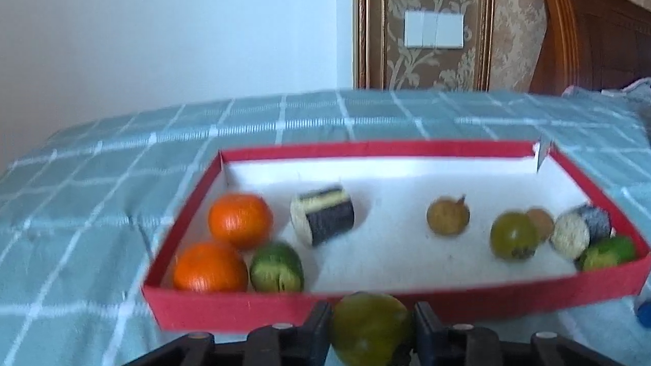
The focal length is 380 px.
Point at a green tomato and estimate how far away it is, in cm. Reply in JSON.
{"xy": [371, 326], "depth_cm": 12.8}
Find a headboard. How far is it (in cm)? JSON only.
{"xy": [602, 40], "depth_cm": 106.0}
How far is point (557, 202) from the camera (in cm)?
31.8
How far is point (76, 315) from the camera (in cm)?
18.8
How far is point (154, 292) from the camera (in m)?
0.171
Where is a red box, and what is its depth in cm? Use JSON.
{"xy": [391, 251], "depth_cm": 25.9}
